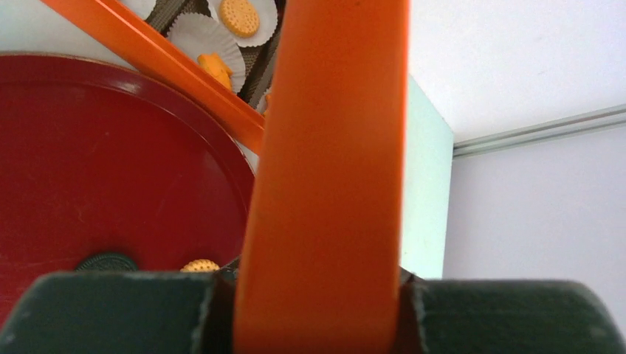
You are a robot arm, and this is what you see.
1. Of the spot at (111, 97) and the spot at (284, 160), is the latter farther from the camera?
no
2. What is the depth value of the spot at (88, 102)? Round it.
around 25 cm
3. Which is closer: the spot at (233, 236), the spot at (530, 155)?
the spot at (233, 236)
